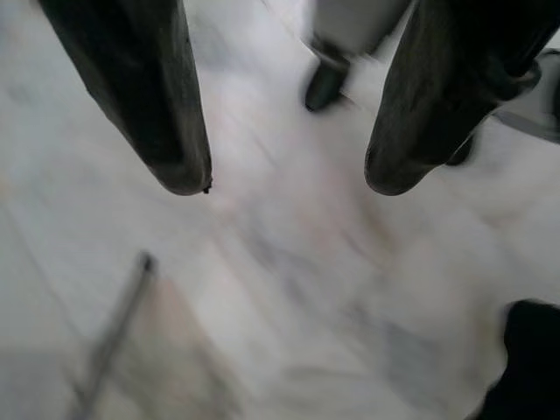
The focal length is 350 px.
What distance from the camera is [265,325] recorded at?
0.672 m

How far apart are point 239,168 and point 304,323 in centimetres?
31.8

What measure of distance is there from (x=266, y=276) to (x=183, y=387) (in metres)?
0.308

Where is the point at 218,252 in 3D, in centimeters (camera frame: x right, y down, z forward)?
(-11.8, 6.8, 65.2)

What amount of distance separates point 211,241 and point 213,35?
1.199 ft

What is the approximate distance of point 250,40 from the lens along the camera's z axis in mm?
609

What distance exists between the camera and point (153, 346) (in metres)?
0.704

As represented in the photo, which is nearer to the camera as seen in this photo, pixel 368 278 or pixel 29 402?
pixel 368 278

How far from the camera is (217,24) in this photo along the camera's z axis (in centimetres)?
60.5

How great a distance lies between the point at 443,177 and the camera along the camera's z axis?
2.147 feet

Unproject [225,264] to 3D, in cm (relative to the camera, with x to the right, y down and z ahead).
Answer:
(-10.5, 9.1, 65.4)

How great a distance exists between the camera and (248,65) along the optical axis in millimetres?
613

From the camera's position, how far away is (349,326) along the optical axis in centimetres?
67.4

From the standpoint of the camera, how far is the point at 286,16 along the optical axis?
60.5cm

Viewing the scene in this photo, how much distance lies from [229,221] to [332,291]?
0.233 meters

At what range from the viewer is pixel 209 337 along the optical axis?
0.686 m

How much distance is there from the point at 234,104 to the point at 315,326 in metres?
0.441

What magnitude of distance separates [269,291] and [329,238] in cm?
15.1

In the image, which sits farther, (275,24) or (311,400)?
(311,400)

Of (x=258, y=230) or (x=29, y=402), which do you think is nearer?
(x=258, y=230)

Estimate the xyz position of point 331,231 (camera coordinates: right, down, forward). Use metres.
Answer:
(0.092, 0.028, 0.648)
